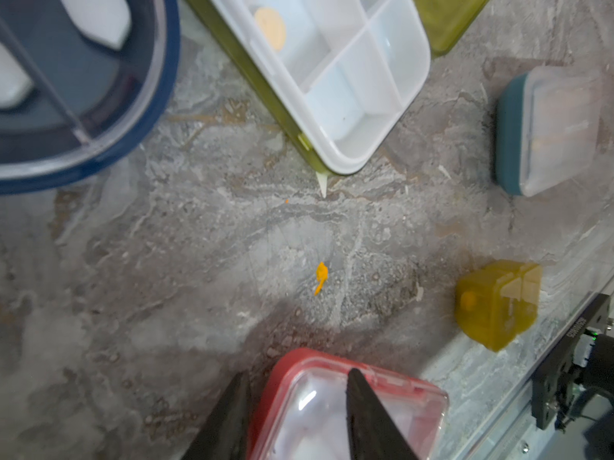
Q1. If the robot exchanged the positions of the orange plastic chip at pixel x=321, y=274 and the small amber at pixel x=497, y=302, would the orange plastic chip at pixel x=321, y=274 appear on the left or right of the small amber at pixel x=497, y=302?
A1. right

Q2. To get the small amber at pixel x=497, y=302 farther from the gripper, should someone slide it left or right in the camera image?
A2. right

